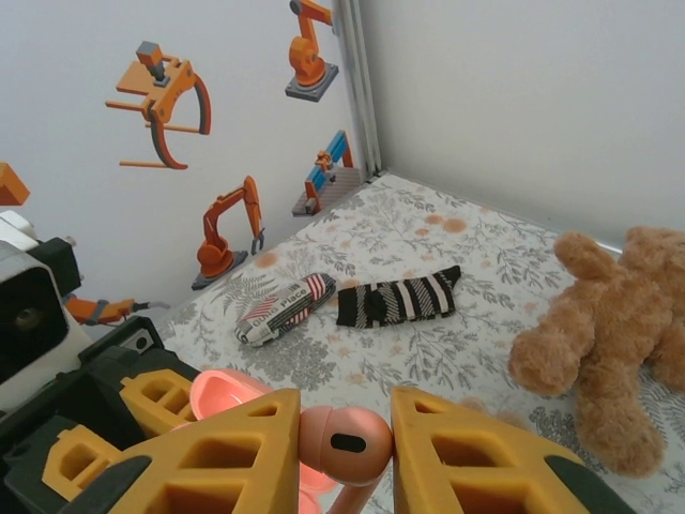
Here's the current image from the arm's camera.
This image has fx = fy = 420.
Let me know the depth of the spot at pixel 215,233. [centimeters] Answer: About 77.3 centimeters.
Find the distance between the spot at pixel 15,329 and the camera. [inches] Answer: About 5.8 inches.
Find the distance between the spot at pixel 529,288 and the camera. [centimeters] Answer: About 58.4 centimeters.
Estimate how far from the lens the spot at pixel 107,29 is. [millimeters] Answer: About 544 millimeters.
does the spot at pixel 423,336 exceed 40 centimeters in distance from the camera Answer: Yes.
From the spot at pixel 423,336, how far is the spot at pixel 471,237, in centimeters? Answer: About 21.8 centimeters.
